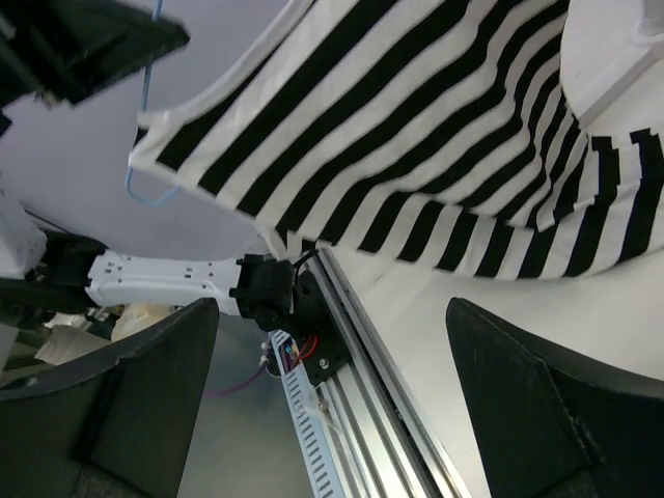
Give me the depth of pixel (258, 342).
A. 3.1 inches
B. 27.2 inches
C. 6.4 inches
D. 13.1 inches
B.
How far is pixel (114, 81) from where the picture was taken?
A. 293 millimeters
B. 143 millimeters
A.
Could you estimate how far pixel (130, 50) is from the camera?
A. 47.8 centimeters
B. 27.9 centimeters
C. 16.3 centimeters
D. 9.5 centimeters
B.
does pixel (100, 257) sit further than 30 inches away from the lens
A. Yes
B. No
B.
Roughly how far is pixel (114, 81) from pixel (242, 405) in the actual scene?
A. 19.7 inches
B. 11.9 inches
A.
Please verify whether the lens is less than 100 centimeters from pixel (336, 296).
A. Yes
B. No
A.
